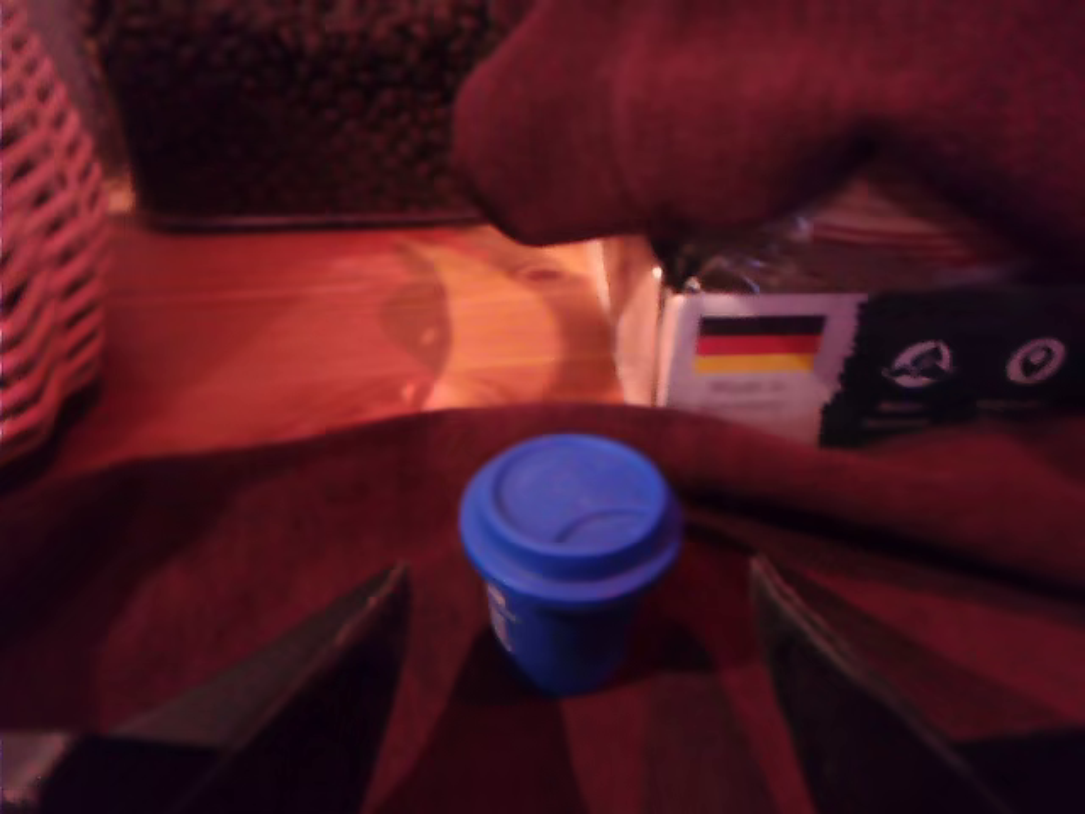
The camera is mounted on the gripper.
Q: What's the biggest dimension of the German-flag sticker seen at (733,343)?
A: 2.6 centimetres.
